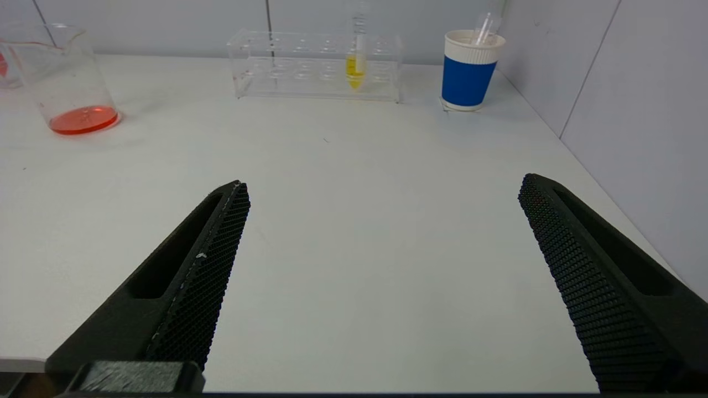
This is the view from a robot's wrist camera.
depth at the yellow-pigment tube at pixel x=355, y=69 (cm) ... 49.9
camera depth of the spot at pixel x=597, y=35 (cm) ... 38.2
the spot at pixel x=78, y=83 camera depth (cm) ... 39.7
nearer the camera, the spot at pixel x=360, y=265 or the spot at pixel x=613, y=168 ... spot at pixel x=360, y=265
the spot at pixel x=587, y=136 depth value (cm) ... 39.8
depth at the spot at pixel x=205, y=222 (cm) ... 10.3
